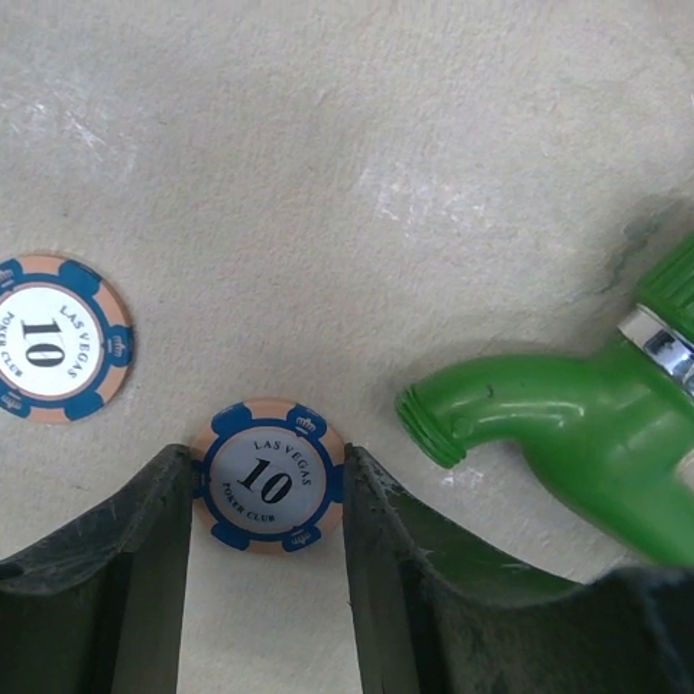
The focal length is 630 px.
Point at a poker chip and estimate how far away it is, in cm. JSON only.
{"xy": [46, 333], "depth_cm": 14.5}
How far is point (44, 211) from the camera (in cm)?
14.0
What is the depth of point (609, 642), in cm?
3.7
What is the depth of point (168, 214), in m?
0.140
